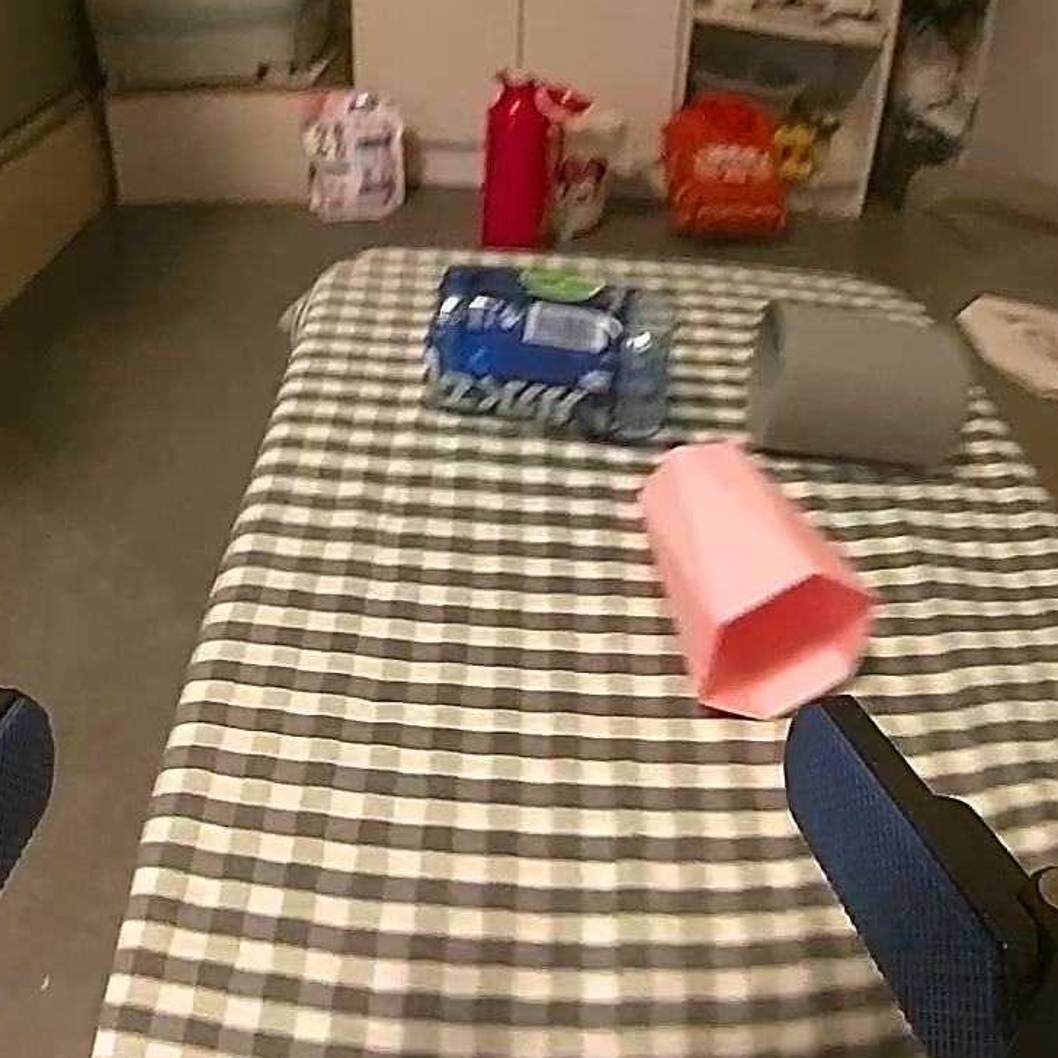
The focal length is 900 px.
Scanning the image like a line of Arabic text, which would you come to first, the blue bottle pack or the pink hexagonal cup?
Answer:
The pink hexagonal cup
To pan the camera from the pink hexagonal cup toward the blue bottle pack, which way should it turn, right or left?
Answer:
Left
